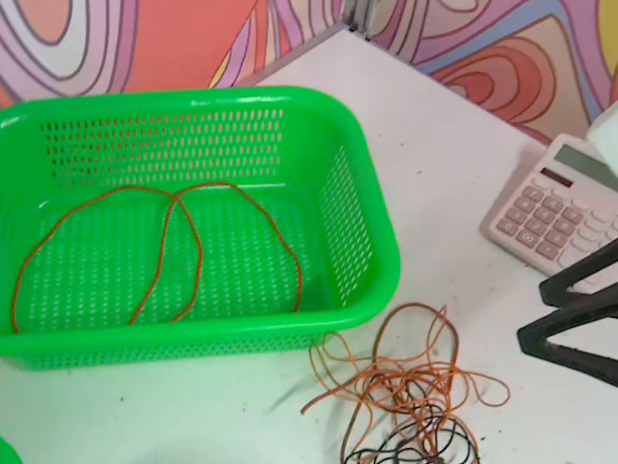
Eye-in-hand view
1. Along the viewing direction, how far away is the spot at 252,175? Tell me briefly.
The depth at the spot at 252,175 is 63 cm.
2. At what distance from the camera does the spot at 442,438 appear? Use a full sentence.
The distance from the camera to the spot at 442,438 is 48 cm.
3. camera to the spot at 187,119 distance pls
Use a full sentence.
Judging by eye, the spot at 187,119 is 58 cm from the camera.
